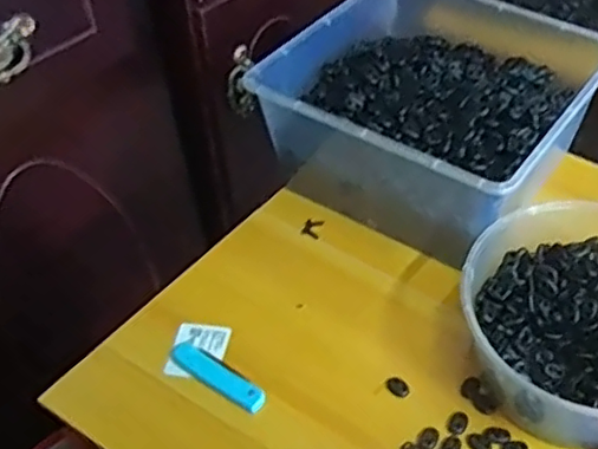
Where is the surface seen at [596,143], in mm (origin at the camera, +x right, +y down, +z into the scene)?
(747, -205, 1742)

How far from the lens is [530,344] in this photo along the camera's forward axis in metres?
0.608

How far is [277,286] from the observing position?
720mm

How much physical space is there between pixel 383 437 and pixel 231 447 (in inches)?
5.34

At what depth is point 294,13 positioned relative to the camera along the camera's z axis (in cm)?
89.9

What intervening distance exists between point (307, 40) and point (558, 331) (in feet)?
1.359

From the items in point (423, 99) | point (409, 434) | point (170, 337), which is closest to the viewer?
point (409, 434)

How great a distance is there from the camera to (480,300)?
629 millimetres

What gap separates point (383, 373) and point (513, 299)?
140 millimetres

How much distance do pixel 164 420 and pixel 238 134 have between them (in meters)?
0.370

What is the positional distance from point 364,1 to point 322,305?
38.1cm

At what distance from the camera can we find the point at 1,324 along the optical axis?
2.646 feet

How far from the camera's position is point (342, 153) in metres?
0.838

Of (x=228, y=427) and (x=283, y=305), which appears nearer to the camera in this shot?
(x=228, y=427)

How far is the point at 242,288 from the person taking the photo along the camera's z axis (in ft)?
2.368

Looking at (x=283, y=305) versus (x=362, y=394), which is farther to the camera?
(x=283, y=305)

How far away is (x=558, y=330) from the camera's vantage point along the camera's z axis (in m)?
0.630

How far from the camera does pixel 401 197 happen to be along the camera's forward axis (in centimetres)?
72.0

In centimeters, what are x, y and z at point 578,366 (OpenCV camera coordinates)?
(24.7, 12.6, 59.9)

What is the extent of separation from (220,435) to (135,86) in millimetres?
386

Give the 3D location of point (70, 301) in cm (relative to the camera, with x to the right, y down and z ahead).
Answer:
(-26.1, 9.1, 85.5)

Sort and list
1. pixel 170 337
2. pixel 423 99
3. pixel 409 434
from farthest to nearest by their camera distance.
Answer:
pixel 423 99 → pixel 170 337 → pixel 409 434
